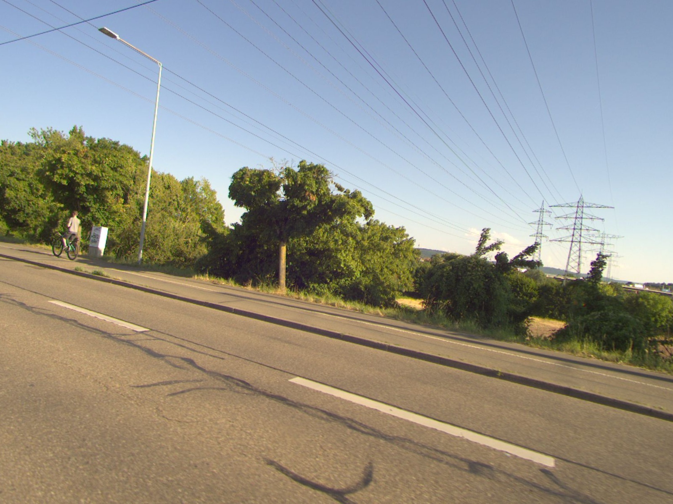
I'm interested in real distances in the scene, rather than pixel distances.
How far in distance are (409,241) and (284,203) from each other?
791 cm

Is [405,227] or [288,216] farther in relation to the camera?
[405,227]

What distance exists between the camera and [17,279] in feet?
34.6

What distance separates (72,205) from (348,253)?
48.9 ft

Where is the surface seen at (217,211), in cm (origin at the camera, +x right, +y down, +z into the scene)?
(-1634, -533, 5653)

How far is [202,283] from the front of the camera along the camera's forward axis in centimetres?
1422

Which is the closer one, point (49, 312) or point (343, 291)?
point (49, 312)

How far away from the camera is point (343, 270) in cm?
1653

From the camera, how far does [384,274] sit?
16985 mm

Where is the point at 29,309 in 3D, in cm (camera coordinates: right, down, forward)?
(-540, 98, 713)

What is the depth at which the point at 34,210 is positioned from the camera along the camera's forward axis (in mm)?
25164

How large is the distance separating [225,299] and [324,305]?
9.60 feet

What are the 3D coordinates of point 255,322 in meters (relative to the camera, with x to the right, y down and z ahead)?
(-1.79, 1.52, 9.15)

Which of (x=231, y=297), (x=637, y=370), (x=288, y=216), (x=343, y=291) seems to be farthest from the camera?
(x=343, y=291)

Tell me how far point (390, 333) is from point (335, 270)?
6.02 meters

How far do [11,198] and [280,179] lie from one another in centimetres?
2162

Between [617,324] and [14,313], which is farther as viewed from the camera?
[617,324]

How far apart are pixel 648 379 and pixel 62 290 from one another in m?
12.7

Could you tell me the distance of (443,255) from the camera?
51.5ft

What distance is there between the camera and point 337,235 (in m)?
14.6

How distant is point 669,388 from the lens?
7204mm

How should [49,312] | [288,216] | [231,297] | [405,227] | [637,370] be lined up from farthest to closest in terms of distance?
[405,227] → [288,216] → [231,297] → [637,370] → [49,312]

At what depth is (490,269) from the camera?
13.8 metres
